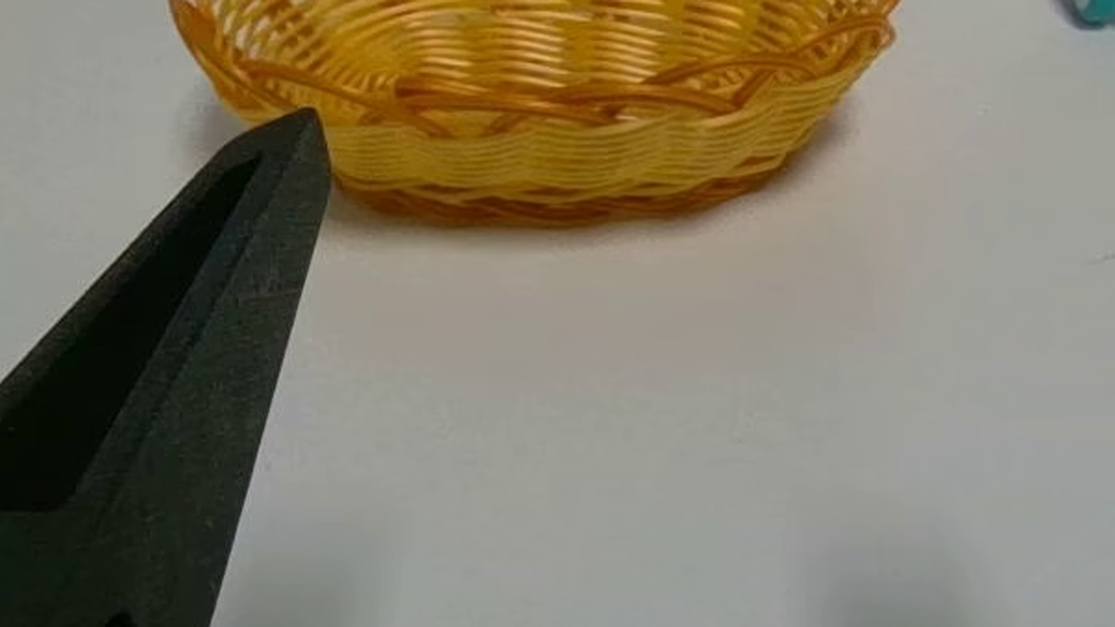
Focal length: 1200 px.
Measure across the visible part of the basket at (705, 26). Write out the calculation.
Actual size ≈ 16.7 cm
Edges: (182, 36), (892, 36)
Apparent size = 892 - 182 = 710 px
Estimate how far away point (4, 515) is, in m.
0.071
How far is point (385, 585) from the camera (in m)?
0.222
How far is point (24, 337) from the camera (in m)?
0.275
